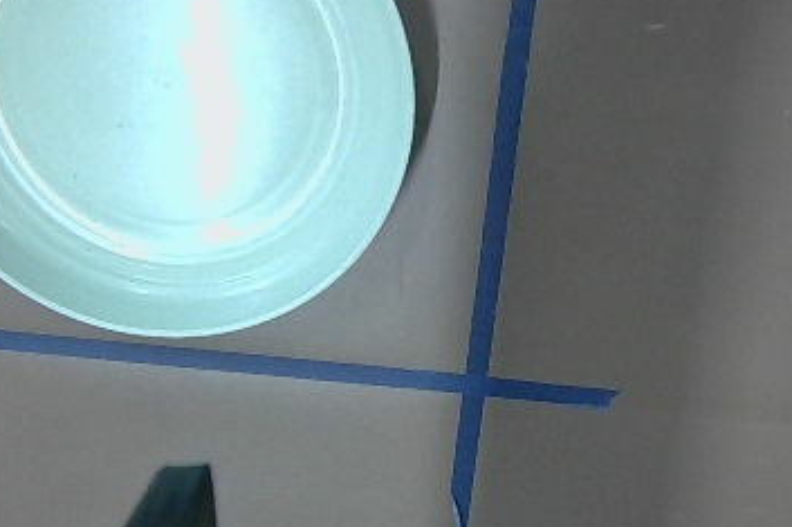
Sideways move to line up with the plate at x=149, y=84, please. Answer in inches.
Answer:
I need to move sideways to line up with the plate at x=149, y=84, and the move is 5.3 inches left.
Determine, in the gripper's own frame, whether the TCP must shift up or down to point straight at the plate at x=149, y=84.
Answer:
In the gripper's own frame, the vertical direction toward the plate at x=149, y=84 is up.
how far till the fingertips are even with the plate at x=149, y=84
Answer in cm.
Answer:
Measured along the approach axis, the fingertips are short of the plate at x=149, y=84 by 25.4 centimetres.
